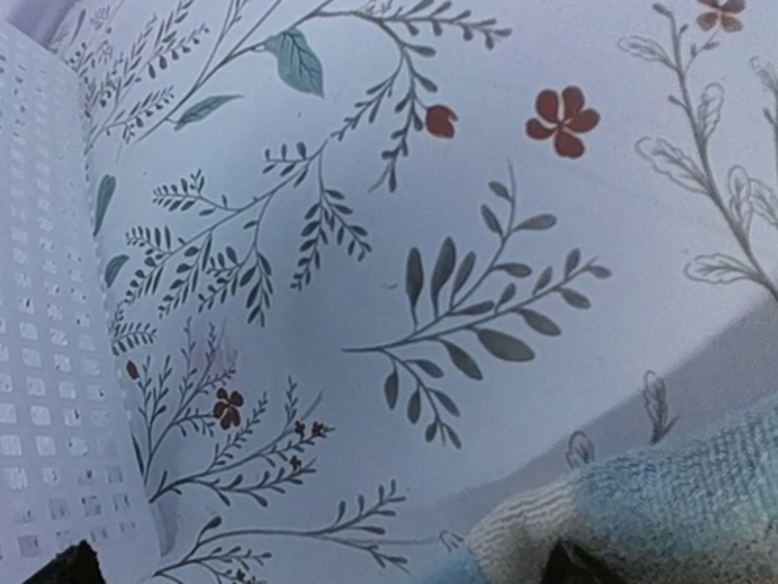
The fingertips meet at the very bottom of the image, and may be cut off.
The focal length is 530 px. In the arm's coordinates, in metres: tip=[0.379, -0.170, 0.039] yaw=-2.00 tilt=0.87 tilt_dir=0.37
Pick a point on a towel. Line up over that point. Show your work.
Towel: at (709, 522)
Spot straight below the gripper: (417, 538)
Gap right in the image ≈ 0.068 m
Gap up in the image ≈ 0.011 m
Image right, in the arm's axes = (cos(yaw), sin(yaw)) = (cos(-2.00), sin(-2.00)) = (-0.416, -0.909)
Image up, in the arm's axes = (-sin(yaw), cos(yaw)) = (0.909, -0.416)
Move = gap right × image right + gap up × image up = 0.068 × (-0.416, -0.909) + 0.011 × (0.909, -0.416) = (-0.018, -0.066) m
Target = tip + move = (0.379, -0.170) + (-0.018, -0.066) = (0.361, -0.236) m
Length of the move = √((-0.018)² + (-0.066)²) = 0.068 m
Lined up before the move (within 0.02 m)? 0.068 ≥ 0.02, so no
